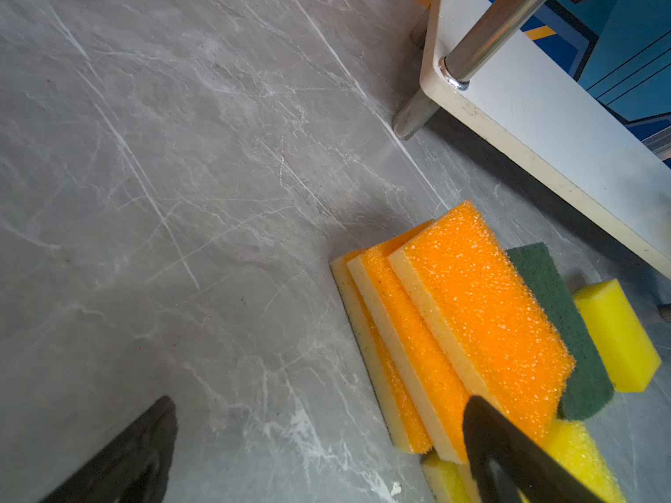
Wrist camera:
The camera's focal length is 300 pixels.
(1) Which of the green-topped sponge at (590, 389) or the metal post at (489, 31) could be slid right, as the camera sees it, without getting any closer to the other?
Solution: the green-topped sponge
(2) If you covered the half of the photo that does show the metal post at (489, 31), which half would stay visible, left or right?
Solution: left
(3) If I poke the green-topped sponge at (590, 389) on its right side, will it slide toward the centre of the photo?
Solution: yes
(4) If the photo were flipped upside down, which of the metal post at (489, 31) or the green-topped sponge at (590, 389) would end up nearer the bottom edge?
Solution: the metal post
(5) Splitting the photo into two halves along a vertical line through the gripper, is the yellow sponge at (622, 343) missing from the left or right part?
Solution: left
